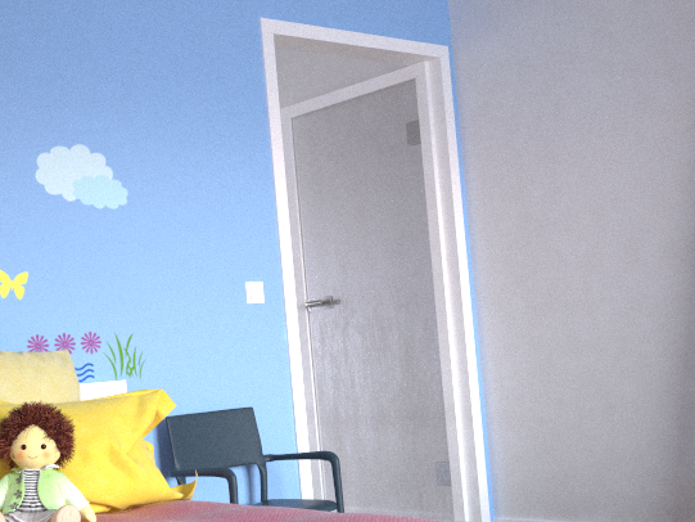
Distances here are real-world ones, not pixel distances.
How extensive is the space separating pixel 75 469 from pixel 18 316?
2.92 feet

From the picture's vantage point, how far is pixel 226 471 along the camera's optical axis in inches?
138

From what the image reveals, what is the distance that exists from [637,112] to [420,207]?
3.49 feet

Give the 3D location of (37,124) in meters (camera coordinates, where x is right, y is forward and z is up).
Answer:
(-1.01, 3.68, 0.45)

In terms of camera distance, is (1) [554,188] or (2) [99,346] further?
(1) [554,188]

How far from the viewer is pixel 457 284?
4.95 metres

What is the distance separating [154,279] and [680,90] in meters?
2.02

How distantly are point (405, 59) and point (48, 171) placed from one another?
188 cm

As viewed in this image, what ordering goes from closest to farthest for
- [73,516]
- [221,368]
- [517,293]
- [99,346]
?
[73,516], [99,346], [221,368], [517,293]

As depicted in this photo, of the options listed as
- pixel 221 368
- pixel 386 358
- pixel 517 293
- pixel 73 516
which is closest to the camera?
pixel 73 516

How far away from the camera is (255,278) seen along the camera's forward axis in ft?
13.8

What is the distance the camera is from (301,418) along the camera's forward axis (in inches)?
168

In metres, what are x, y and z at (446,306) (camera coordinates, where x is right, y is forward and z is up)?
(0.43, 4.97, -0.20)

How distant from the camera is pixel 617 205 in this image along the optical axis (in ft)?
14.7

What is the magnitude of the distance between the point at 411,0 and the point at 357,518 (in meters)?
3.04

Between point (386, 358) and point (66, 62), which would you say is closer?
point (66, 62)

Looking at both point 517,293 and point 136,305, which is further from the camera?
point 517,293

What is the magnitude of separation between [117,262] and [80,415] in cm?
98

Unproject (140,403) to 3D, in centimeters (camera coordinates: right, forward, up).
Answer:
(-58, 313, -40)

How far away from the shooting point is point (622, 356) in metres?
4.45

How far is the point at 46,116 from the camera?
146 inches

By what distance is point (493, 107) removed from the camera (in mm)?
4924

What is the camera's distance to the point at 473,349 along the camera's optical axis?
494 cm
